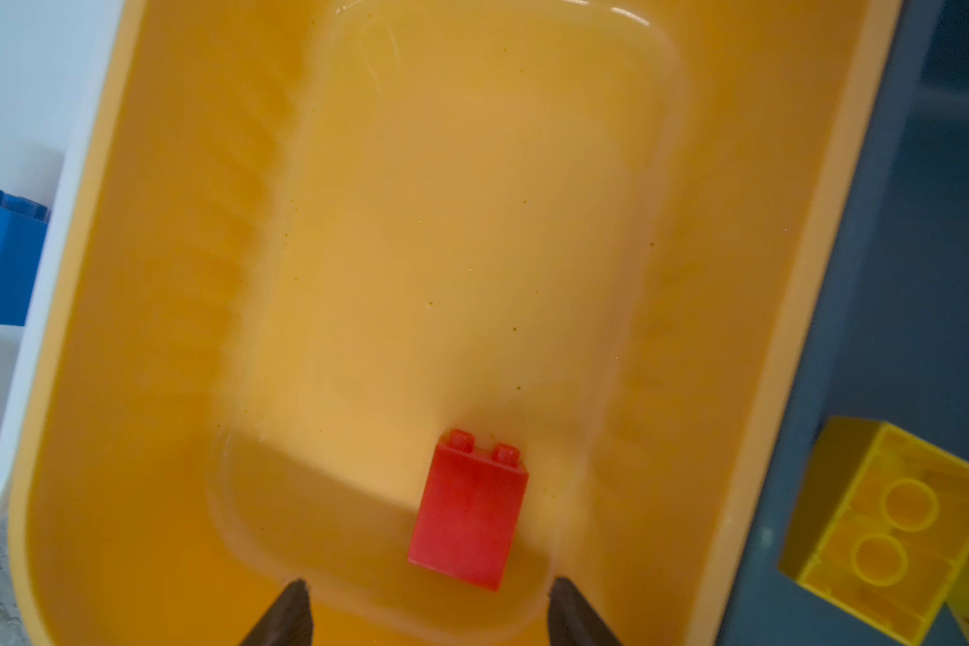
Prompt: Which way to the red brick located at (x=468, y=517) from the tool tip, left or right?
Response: right

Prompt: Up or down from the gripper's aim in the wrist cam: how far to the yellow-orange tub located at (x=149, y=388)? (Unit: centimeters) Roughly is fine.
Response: up: 2

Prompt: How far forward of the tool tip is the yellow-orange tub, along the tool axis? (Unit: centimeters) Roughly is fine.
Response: 5

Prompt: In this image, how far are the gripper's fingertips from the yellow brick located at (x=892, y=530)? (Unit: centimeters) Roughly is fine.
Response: 13

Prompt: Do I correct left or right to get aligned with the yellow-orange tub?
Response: left

